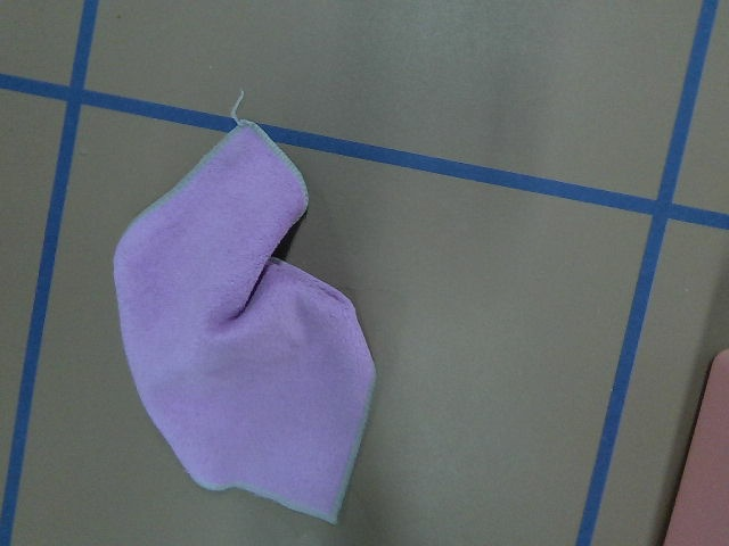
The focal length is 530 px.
How far away from the viewer does point [497, 314] sit? In cm, please. Reply in plain English. In camera coordinates, point [497, 314] has a depth of 35.6 cm.
Estimate depth: point [257, 357]. In cm, please. Reply in plain English. The z-distance from the camera to point [257, 357] is 32.6 cm.
Estimate depth: point [508, 129]. In cm, please. Reply in plain English. Point [508, 129] appears at a camera distance of 34.8 cm.
